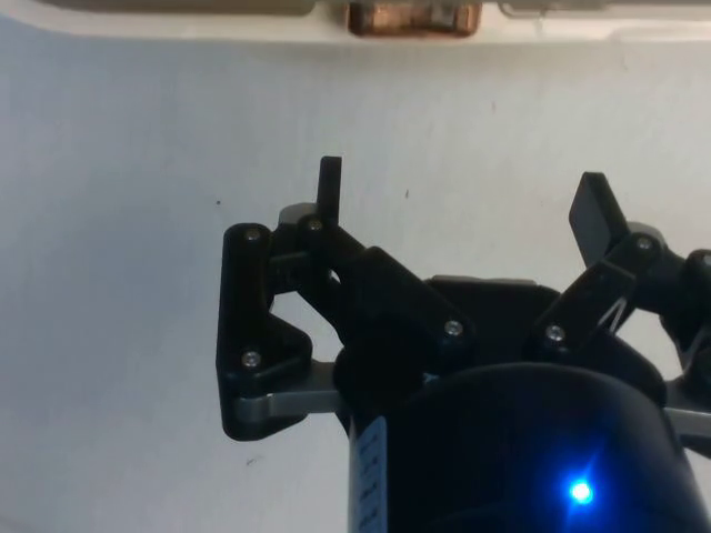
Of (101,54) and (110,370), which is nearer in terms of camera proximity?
(101,54)

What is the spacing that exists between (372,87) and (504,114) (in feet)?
0.260

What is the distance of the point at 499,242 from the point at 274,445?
233 millimetres

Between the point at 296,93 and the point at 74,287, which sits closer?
the point at 296,93

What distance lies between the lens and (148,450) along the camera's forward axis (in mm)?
519

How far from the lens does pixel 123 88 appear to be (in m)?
0.382

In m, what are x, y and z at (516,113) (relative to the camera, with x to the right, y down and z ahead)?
(0.092, -0.096, 0.395)

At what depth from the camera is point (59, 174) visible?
15.98 inches

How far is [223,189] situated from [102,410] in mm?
202

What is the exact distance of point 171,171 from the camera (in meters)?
0.406

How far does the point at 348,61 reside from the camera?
0.377 m

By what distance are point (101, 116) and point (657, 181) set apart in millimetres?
334

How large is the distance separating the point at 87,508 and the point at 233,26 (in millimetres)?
400

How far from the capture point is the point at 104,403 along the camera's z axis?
49.4 centimetres

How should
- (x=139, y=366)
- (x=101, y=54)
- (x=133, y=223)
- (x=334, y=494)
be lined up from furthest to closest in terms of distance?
(x=334, y=494), (x=139, y=366), (x=133, y=223), (x=101, y=54)

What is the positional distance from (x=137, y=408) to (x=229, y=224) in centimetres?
16.8

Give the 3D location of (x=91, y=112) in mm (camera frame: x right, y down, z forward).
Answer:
(-151, -94, 388)

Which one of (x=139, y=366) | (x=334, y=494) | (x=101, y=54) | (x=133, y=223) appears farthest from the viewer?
(x=334, y=494)

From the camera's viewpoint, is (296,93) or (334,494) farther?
(334,494)

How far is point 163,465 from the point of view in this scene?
52.7 centimetres

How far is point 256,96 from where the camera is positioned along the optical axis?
385mm

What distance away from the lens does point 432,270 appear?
44.6 centimetres

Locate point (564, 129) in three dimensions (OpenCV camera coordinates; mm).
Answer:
(122, -88, 400)
